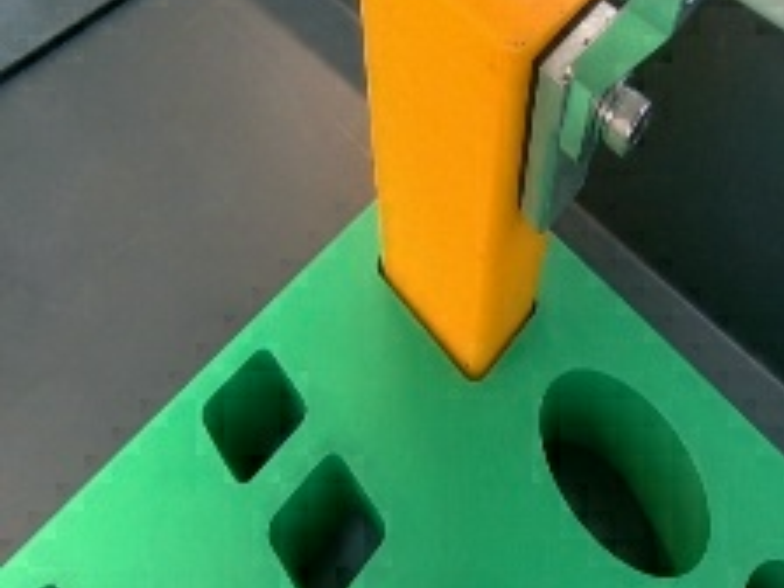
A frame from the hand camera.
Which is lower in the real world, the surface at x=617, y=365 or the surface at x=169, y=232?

The surface at x=169, y=232

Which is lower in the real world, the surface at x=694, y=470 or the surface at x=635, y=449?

The surface at x=635, y=449

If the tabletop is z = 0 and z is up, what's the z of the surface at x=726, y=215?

3.5 cm

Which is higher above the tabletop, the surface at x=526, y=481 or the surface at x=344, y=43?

The surface at x=526, y=481

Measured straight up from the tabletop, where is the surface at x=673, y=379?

4.8 cm

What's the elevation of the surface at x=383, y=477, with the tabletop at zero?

4.8 cm

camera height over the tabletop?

21.6 cm

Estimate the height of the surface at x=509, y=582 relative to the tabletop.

4.9 cm

